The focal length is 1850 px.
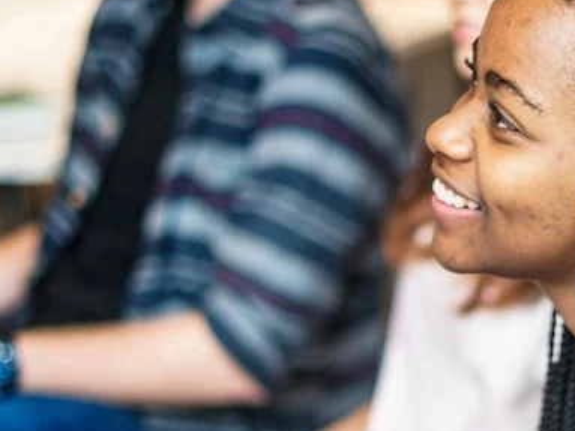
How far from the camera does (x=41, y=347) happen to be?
2.00 metres

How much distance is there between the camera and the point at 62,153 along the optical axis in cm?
243

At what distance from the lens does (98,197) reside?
2156mm

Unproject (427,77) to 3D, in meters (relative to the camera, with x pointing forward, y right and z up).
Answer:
(3.50, 0.26, 0.26)

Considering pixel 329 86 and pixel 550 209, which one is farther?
pixel 329 86

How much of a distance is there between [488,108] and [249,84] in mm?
925

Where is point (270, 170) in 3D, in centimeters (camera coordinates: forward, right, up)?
(189, -2, 5)

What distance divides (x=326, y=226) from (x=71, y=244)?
396 mm

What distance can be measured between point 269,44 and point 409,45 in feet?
3.75

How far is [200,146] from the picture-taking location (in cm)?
200

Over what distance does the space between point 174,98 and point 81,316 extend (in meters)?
0.27

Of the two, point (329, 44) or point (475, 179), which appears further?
point (329, 44)

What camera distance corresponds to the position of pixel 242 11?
202 cm

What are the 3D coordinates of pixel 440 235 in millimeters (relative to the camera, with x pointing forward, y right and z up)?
(1127, 93, -12)

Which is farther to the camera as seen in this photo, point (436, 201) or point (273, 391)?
point (273, 391)

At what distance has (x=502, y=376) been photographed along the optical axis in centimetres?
164

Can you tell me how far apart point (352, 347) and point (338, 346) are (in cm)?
2

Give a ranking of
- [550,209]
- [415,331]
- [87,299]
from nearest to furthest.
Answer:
[550,209] → [415,331] → [87,299]

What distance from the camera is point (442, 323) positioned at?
1709 millimetres

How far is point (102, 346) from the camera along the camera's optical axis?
197 cm

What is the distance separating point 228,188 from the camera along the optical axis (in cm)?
197

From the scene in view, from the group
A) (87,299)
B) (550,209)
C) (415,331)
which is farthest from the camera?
(87,299)

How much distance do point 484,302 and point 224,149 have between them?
44 centimetres
